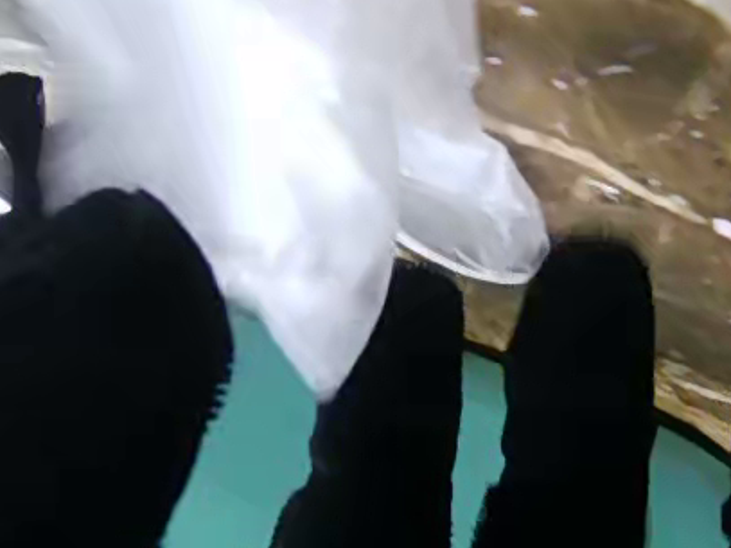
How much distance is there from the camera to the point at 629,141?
154 mm

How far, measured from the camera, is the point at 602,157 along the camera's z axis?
0.527 ft

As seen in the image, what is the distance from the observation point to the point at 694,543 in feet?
0.71

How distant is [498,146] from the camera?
0.18 m

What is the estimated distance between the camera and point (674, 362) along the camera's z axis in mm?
206

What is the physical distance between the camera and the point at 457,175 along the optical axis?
0.596 feet

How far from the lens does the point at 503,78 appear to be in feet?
0.52
